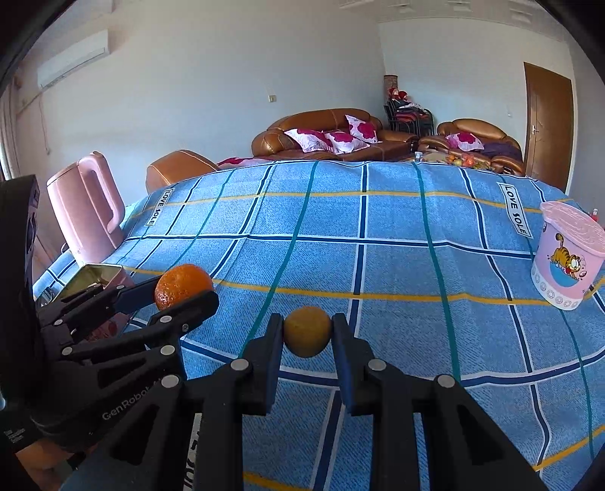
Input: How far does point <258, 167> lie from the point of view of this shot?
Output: 0.371 meters
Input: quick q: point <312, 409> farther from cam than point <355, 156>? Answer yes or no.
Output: no
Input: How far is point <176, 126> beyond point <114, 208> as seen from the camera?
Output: 1.415 meters
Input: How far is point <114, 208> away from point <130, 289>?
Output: 0.323 meters
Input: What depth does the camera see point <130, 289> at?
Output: 0.133 meters
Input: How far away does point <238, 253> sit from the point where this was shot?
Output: 0.266 meters
